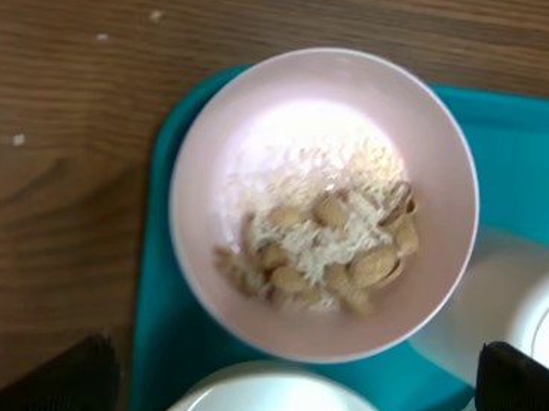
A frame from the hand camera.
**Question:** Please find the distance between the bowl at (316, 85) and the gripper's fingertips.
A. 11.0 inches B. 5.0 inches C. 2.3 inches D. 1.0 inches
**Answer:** B.

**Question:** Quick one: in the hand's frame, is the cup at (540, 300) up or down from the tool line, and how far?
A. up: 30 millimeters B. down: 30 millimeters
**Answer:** B.

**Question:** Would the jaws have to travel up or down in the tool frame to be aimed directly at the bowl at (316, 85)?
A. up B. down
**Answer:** A.

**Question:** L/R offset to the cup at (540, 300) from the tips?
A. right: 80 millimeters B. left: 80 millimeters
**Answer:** A.

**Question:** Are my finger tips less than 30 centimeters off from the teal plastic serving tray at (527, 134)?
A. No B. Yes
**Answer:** B.

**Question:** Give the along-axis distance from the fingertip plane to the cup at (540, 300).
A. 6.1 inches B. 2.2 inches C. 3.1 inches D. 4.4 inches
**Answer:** B.

